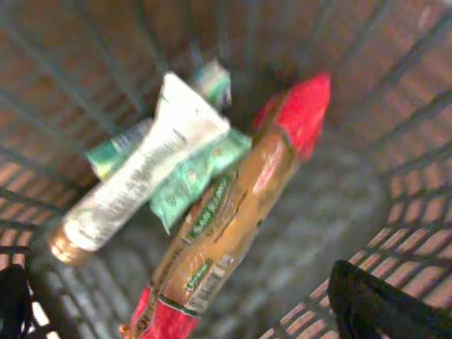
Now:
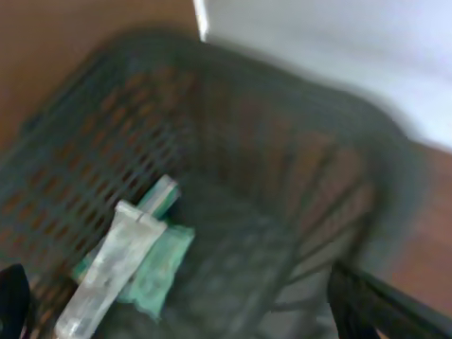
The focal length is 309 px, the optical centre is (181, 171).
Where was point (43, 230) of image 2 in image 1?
[44, 108]
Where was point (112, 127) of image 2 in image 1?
out of view
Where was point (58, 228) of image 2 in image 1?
[67, 110]
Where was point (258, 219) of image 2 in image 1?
[340, 154]
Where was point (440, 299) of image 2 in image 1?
out of view
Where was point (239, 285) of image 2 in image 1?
[294, 233]
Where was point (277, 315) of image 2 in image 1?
hidden
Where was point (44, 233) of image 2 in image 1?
[45, 113]
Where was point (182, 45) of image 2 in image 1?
out of view
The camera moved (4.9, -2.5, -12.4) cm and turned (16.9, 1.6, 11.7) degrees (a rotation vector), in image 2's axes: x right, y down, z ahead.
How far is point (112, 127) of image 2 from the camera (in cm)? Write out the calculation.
Match in image 1: out of view, so can't triangulate
Depth by eye ≈ 34.8 cm
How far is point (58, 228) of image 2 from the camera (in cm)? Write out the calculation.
Match in image 1: (67, 110)
Lens distortion: small
With the camera's turn undone = (67, 110) rotated by (-16.9, -1.6, -11.7) degrees = (57, 227)
Disparity in x = 57 − 58 = -1 px, too small to triangulate
Depth by eye ≈ 36.2 cm
